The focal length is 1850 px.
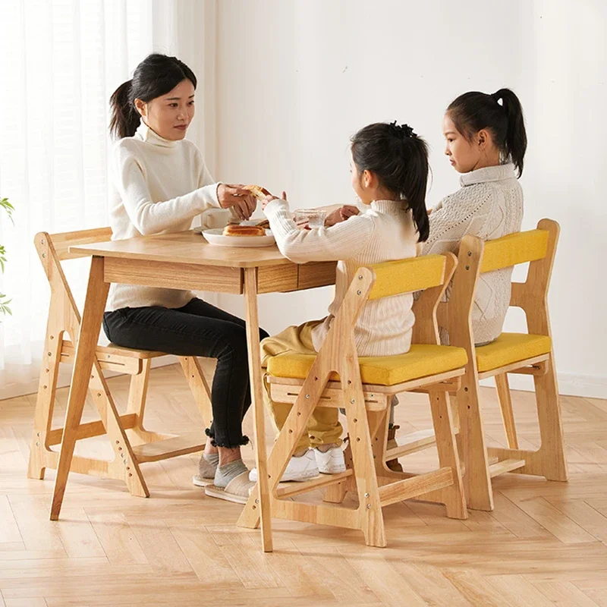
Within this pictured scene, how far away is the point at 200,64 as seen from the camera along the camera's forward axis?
8.10 meters

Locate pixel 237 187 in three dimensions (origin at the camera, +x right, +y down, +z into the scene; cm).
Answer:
(-17, -30, 483)

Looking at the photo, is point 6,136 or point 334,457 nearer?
point 334,457

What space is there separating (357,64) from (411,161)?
317cm

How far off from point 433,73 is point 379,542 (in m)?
3.24

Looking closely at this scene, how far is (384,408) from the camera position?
171 inches

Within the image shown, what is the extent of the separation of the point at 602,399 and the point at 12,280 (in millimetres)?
2293

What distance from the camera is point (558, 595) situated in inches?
158

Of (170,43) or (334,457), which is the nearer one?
(334,457)

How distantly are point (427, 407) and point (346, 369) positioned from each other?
2581 mm

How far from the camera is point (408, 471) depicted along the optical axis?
18.1 feet

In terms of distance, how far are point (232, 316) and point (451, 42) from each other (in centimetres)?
215

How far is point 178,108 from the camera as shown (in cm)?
539

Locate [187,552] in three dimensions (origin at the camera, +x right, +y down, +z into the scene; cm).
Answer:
(-28, 59, 442)

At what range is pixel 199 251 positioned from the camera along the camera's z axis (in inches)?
179

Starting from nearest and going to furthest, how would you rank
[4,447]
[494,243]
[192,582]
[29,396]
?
1. [192,582]
2. [494,243]
3. [4,447]
4. [29,396]

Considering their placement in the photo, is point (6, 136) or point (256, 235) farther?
point (6, 136)

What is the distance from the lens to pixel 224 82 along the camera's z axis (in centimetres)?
821

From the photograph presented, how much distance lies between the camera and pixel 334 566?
4.27 m

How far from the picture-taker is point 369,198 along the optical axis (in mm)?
4563

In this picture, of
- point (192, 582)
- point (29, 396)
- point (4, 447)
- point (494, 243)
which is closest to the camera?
point (192, 582)

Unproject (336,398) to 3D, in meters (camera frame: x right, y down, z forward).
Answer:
(0.08, 0.23, 4.41)

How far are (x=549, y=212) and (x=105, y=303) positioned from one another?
108 inches
